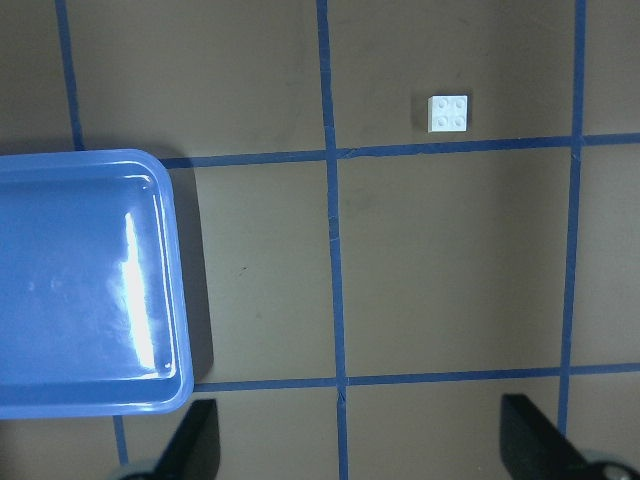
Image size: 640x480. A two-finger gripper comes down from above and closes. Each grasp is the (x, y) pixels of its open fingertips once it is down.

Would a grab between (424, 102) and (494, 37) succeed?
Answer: No

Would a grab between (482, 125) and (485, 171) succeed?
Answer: No

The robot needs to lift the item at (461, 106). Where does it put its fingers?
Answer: [[415, 115], [472, 115]]

